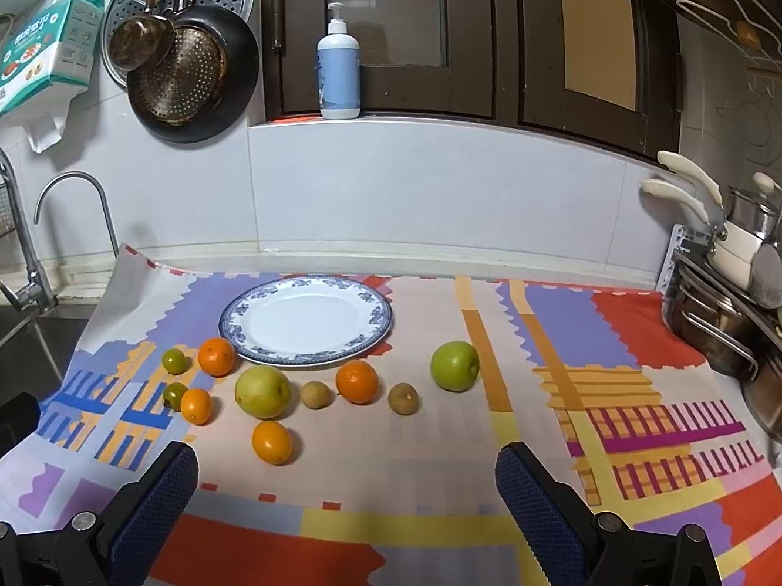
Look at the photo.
The green apple @ (454, 365) — how wide is it in reality (inches)? 2 in or so.
Distance of the pan @ (199, 90) from the lens (inches)? Roughly 15 in.
So how far away from us is the plate @ (313, 320) in this picture (inches)? That's 18 in.
